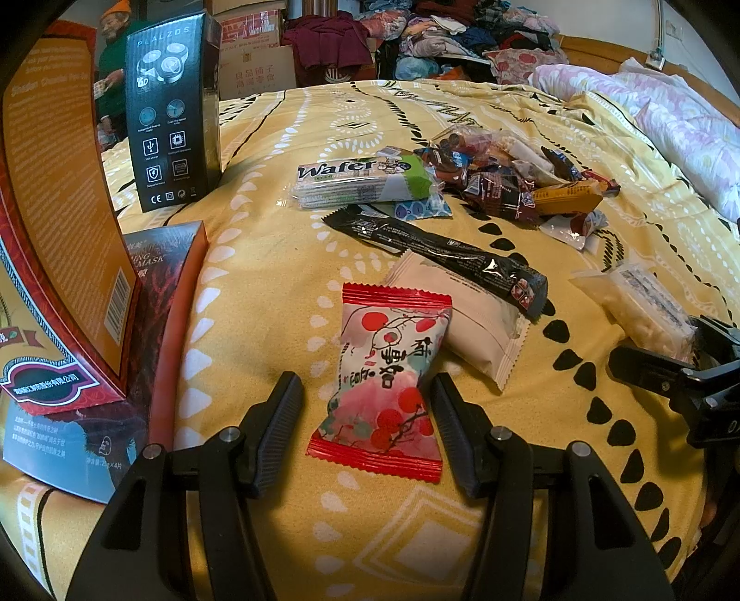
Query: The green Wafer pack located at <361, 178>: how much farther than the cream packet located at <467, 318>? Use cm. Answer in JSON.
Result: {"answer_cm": 5.8}
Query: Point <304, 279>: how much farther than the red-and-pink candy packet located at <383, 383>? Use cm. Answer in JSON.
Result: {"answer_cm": 4.5}
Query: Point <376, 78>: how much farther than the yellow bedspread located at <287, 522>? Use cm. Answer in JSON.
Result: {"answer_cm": 109.7}
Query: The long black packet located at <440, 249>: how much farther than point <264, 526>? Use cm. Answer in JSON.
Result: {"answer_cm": 8.5}
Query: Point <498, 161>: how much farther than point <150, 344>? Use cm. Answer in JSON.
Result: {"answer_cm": 16.0}
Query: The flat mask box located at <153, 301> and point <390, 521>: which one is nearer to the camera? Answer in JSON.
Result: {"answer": "point <390, 521>"}
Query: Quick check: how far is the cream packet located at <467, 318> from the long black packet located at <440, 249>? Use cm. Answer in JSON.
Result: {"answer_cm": 5.0}
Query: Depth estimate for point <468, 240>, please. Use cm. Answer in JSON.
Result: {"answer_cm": 17.3}
